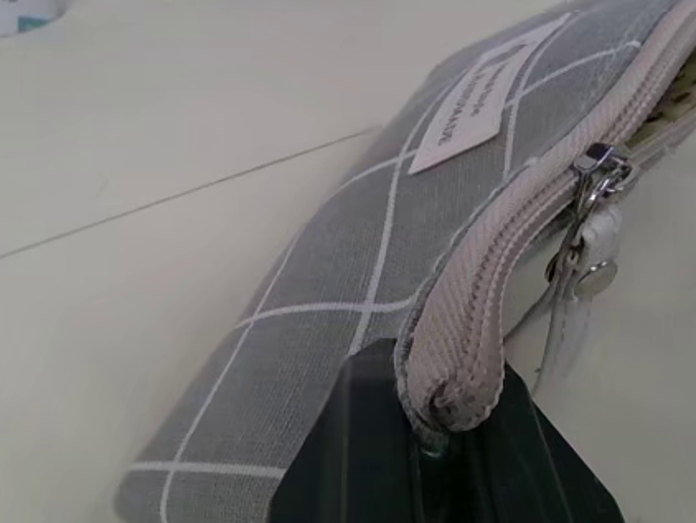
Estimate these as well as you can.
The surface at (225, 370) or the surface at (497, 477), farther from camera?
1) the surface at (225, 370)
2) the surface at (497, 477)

1

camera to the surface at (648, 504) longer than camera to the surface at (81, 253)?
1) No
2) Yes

1

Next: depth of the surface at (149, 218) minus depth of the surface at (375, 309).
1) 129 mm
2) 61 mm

1

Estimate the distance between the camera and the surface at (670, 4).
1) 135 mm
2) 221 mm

1

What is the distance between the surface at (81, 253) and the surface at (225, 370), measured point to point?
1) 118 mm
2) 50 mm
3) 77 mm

1

